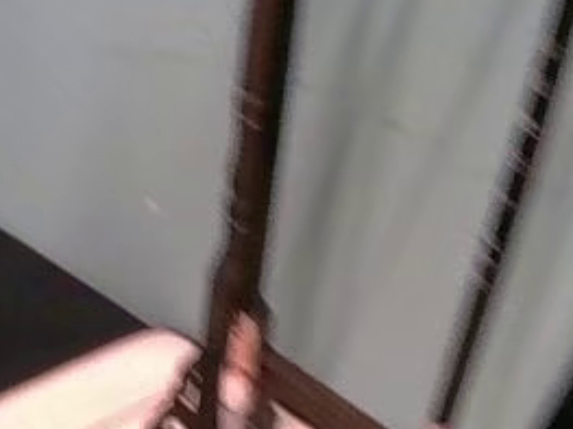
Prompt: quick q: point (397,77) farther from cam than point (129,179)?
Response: No.

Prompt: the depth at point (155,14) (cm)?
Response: Approx. 57.3 cm.

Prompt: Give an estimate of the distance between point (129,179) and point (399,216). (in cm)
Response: Approx. 23.6 cm.

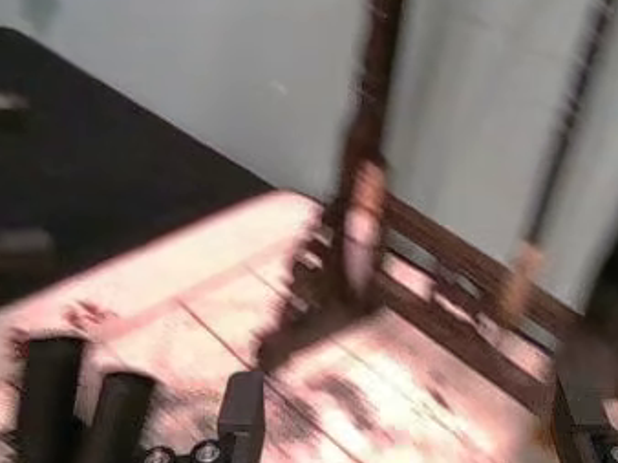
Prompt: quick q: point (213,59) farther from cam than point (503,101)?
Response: Yes.

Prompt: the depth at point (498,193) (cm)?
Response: Approx. 51.3 cm.

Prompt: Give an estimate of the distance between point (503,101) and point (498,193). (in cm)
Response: Approx. 7.0 cm.

